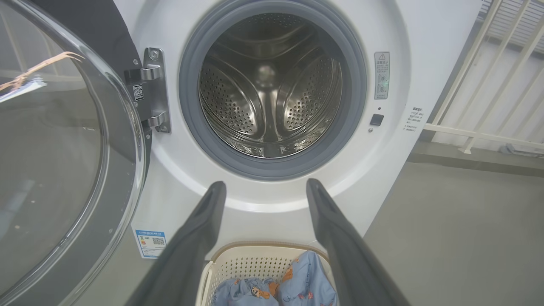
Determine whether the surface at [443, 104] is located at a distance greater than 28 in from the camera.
yep

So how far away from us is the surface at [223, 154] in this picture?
16.8 in

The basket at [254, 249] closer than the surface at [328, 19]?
nope

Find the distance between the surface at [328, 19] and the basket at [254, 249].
19.4 in

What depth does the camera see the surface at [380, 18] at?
12.5 in

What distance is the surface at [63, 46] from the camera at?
6.7 in

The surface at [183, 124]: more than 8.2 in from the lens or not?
yep

